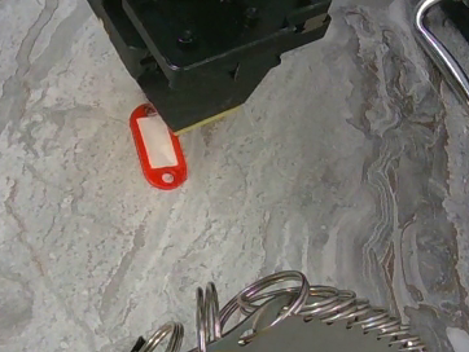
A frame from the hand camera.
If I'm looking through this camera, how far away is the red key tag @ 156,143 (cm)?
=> 24.7 cm.
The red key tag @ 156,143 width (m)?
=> 0.021 m.
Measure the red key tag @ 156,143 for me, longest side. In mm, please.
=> 45 mm.
